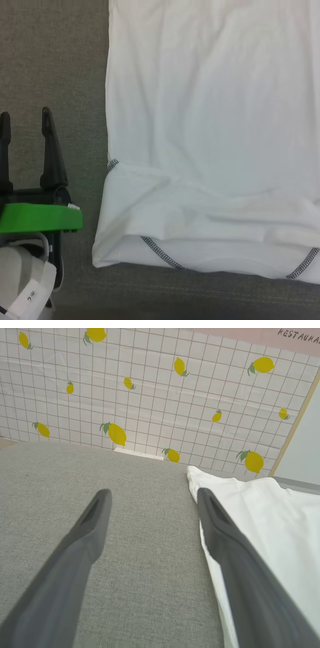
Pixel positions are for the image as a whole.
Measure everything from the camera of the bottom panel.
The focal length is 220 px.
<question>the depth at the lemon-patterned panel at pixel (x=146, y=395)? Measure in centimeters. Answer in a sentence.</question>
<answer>Along the camera's viewing axis, the lemon-patterned panel at pixel (x=146, y=395) is 81.1 centimeters out.</answer>
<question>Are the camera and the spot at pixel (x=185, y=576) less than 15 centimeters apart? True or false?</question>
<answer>False</answer>
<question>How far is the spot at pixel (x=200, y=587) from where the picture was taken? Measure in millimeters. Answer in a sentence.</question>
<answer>The camera is separated from the spot at pixel (x=200, y=587) by 202 millimeters.</answer>
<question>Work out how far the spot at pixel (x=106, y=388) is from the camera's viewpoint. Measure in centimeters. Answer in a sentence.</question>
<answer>The distance between the lens and the spot at pixel (x=106, y=388) is 80.8 centimeters.</answer>
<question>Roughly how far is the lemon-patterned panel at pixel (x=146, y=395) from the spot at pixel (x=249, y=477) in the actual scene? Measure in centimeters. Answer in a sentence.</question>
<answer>Measured in 3D, the distance from the lemon-patterned panel at pixel (x=146, y=395) to the spot at pixel (x=249, y=477) is 55.6 centimeters.</answer>
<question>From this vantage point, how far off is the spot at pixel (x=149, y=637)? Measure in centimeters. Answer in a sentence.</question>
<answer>In this image, the depth of the spot at pixel (x=149, y=637) is roughly 16.4 centimeters.</answer>
